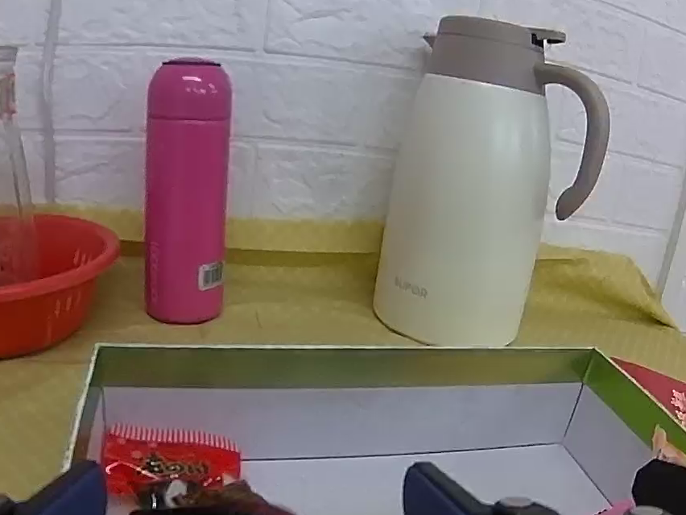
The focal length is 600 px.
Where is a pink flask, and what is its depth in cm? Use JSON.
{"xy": [188, 192], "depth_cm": 42.2}
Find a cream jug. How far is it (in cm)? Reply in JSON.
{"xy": [479, 185], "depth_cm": 41.0}
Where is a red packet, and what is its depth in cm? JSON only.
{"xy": [168, 459], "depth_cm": 27.6}
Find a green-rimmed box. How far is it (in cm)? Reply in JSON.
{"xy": [330, 358], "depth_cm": 28.6}
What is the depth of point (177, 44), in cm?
45.1
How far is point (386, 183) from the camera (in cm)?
51.9
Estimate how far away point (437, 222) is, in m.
0.43
